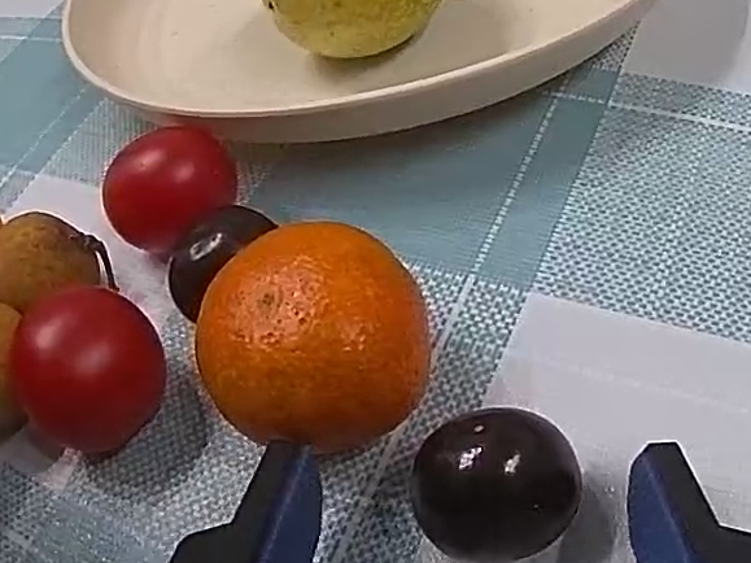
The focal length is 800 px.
(1) Can I get the width of the dark plum? Give it in mm.
Solution: About 26 mm across.
(2) I want to know how far the dark plum is from the camera. Give it in mm.
Solution: Depth: 113 mm.
